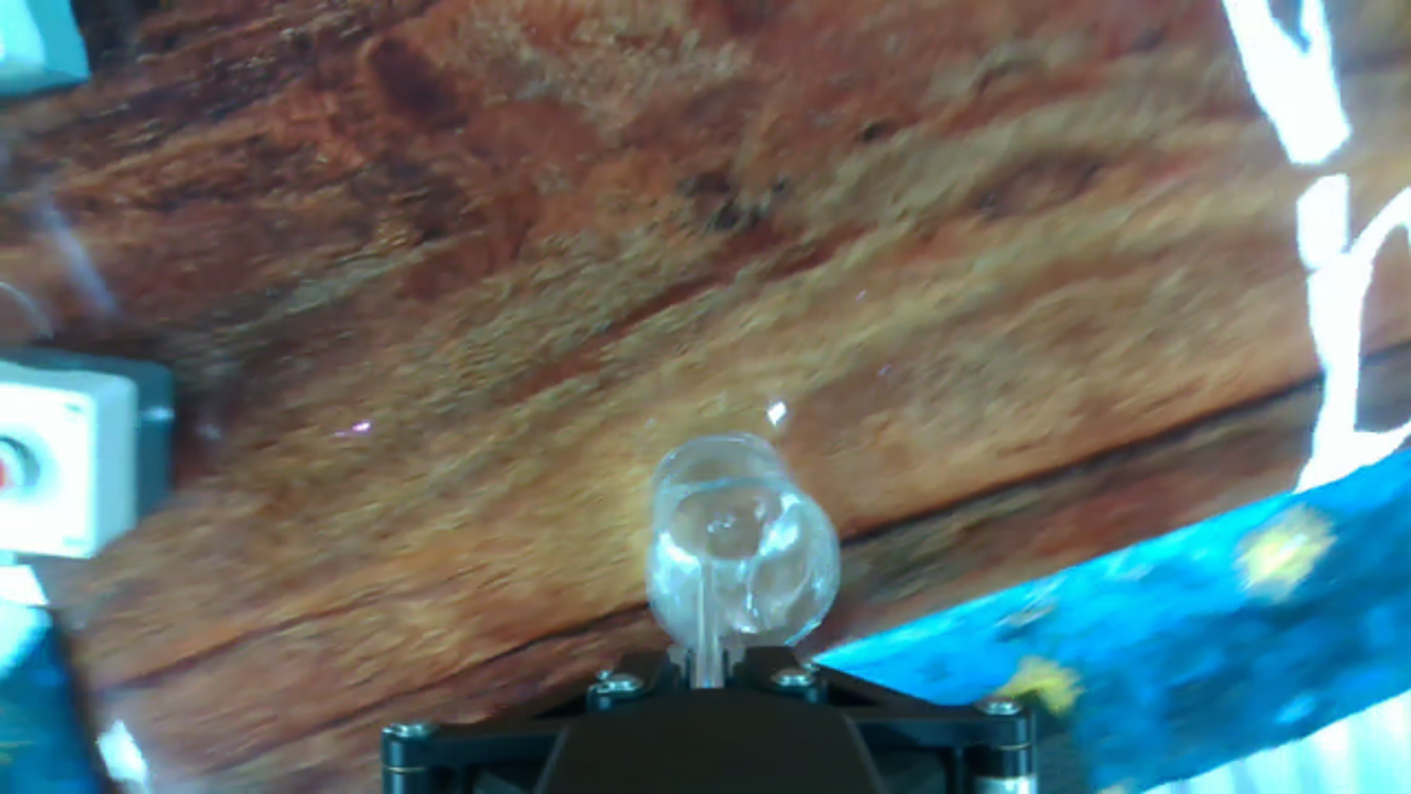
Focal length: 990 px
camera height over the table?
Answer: 20.7 inches
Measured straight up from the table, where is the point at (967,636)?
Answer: 0.0 inches
